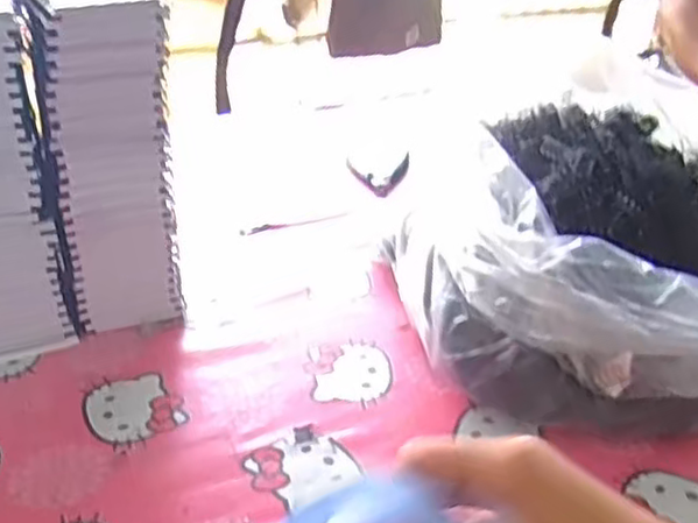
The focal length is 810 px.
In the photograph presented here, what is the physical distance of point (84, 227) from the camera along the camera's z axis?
67.2cm

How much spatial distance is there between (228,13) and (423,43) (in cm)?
45.7

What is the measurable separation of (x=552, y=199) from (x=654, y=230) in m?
0.077

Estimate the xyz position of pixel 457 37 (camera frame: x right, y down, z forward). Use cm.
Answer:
(26.1, -54.0, 202.0)

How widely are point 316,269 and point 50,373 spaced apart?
0.286 m

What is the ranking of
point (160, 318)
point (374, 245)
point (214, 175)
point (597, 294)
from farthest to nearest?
point (214, 175), point (374, 245), point (160, 318), point (597, 294)

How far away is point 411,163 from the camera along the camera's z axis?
1081 mm

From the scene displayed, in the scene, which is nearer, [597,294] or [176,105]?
[597,294]

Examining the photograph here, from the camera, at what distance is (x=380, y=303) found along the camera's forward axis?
782mm

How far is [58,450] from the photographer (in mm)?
591

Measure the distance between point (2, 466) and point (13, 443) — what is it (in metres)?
0.024

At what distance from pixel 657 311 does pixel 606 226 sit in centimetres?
8.5

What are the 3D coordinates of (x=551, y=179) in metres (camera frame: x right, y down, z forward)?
(0.157, -0.062, 0.642)

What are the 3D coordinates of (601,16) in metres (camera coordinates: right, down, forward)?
(0.674, -0.651, 2.246)

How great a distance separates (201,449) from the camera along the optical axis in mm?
599

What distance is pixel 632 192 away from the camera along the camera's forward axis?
0.631 metres

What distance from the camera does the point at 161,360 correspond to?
0.692 metres

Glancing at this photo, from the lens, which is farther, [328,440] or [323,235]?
[323,235]

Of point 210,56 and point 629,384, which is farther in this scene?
point 210,56

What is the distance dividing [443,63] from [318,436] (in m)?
1.481

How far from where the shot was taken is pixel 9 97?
1.982 feet

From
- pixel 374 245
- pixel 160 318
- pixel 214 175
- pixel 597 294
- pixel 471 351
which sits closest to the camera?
pixel 597 294

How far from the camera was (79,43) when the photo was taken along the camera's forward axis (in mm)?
615
